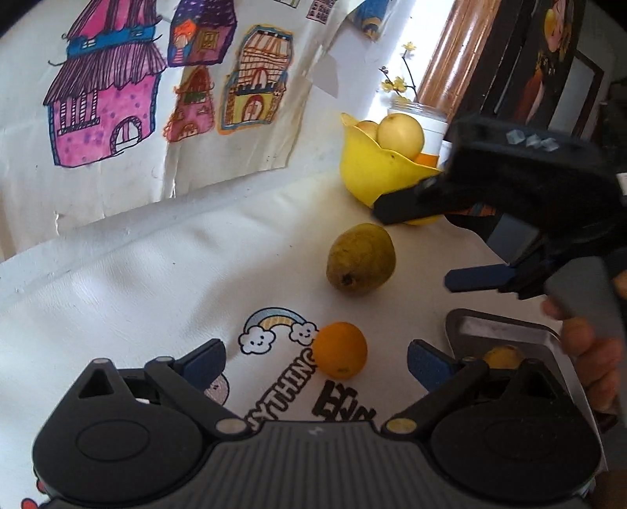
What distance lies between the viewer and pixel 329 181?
416mm

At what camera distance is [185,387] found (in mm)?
76

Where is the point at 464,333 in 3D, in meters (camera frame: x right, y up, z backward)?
(0.139, -0.057, -0.244)

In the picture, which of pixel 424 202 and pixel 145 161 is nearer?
pixel 424 202

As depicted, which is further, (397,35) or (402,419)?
(397,35)

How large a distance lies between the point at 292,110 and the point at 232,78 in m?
0.11

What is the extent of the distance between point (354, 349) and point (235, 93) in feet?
0.70

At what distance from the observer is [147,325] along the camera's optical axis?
0.15m

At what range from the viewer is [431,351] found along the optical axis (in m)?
0.12

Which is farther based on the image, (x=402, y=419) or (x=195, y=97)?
(x=195, y=97)

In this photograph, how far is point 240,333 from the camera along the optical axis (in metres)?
0.18

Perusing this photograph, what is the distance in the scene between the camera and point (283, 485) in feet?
0.13

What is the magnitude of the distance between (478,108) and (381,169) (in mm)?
472

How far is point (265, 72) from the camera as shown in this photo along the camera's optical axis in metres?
0.21

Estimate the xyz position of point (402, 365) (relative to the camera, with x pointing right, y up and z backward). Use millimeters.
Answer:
(63, -68, -197)

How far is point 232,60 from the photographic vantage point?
0.17 metres

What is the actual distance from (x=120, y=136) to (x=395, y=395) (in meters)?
0.24

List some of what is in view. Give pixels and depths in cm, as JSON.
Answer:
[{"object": "small orange", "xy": [340, 349], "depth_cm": 15.9}, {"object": "white desk", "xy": [157, 274], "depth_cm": 18.3}, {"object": "metal tray", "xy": [506, 327], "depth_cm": 25.7}, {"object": "green-brown pear", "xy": [361, 259], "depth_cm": 21.0}, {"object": "pale yellow fruit", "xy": [400, 131], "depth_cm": 27.6}, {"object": "yellow bowl", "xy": [368, 172], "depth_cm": 33.7}]
